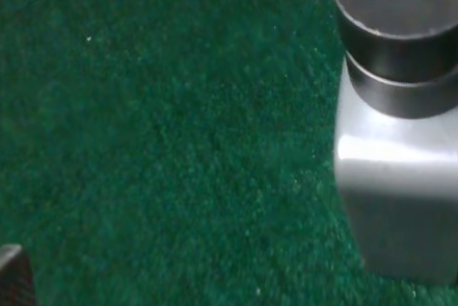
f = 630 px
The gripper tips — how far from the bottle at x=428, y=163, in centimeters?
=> 6.3 cm
